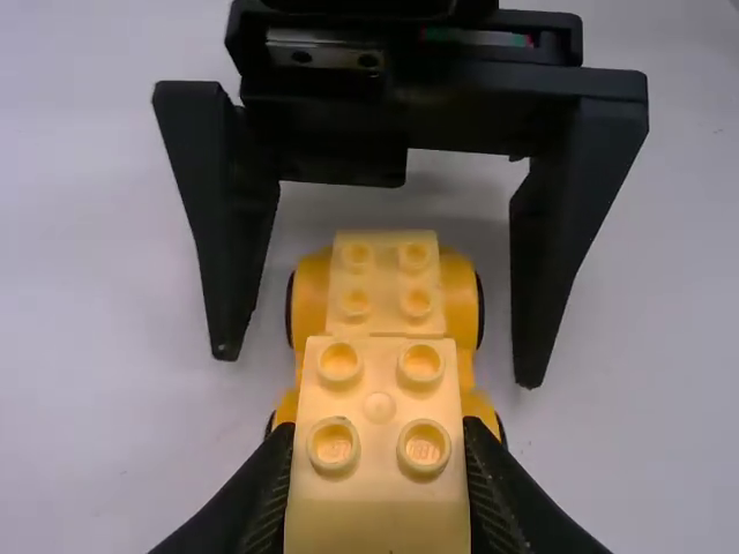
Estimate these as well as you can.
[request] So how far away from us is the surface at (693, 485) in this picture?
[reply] roughly 13.2cm
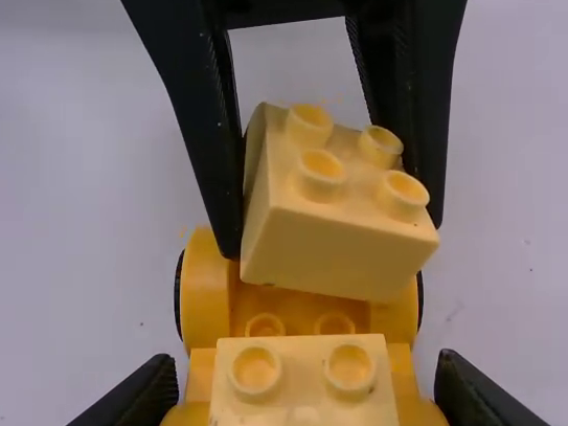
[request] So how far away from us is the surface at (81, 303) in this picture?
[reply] roughly 12.9cm
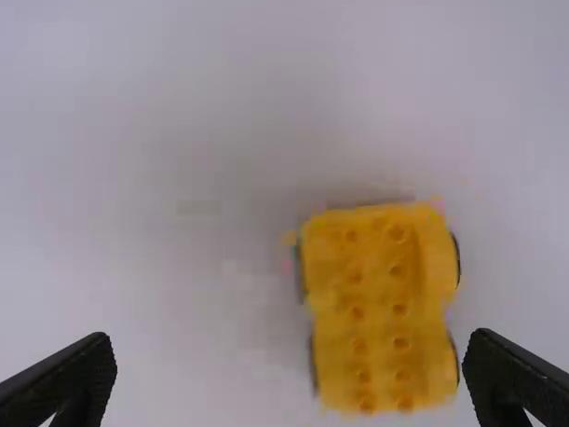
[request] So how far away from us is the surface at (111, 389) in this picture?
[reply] roughly 9.4cm
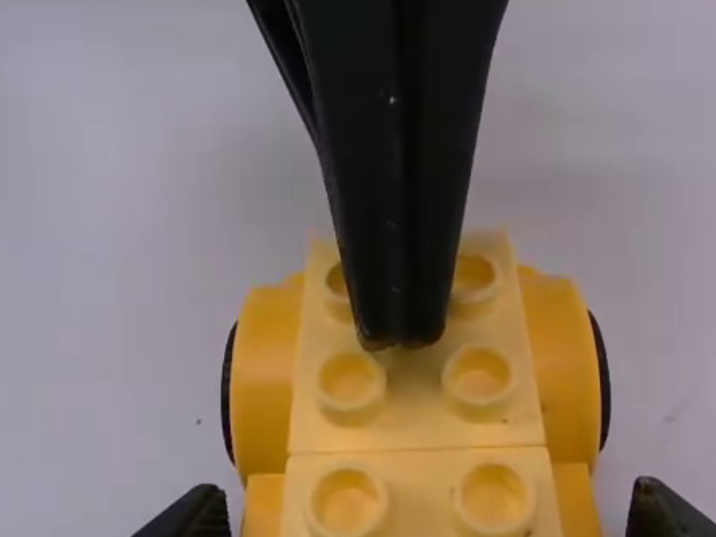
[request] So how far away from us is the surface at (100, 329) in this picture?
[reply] roughly 14.4cm
